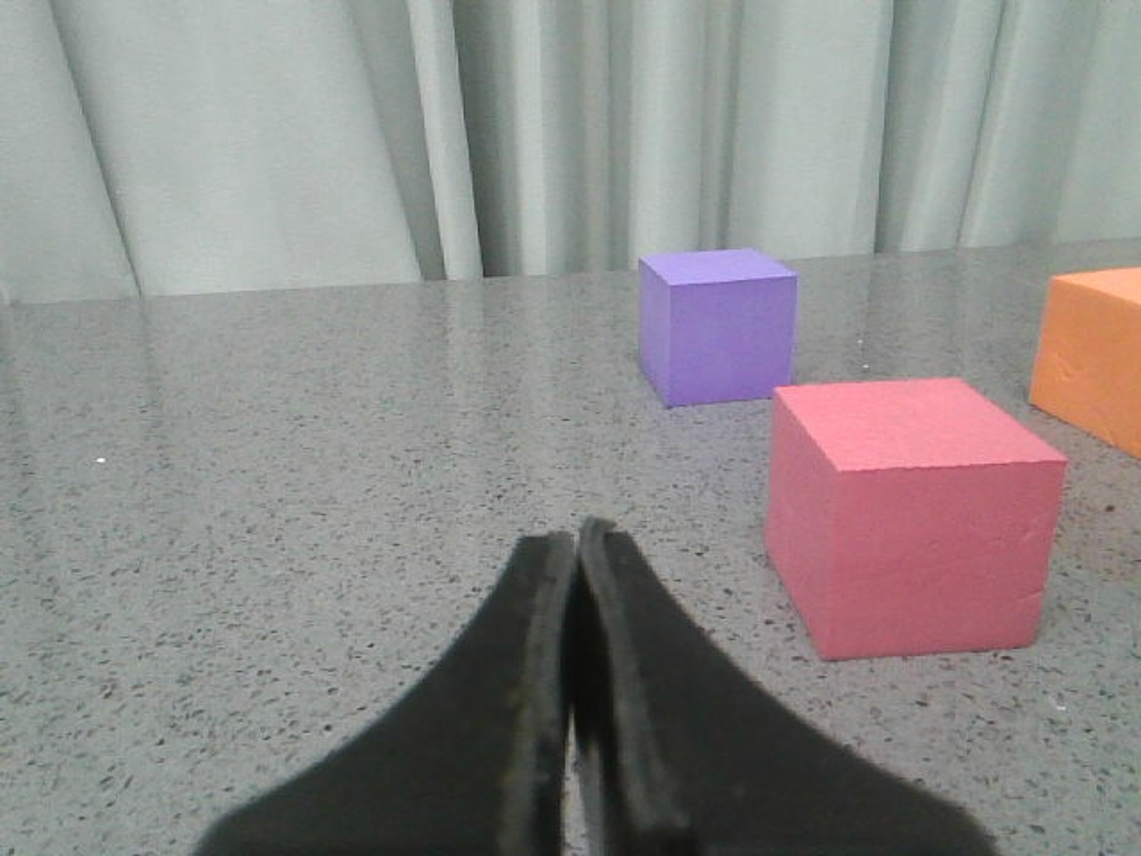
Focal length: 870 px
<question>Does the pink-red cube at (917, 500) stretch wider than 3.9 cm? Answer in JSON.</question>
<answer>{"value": true}</answer>
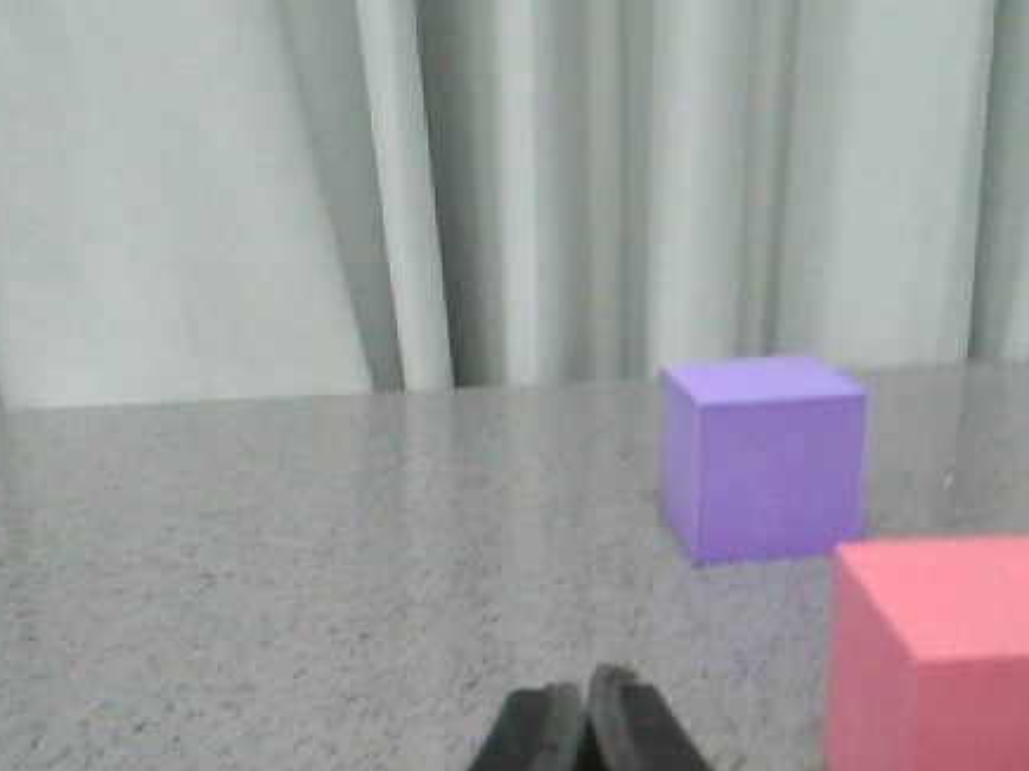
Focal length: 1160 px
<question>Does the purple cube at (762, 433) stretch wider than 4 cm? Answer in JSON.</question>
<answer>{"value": true}</answer>
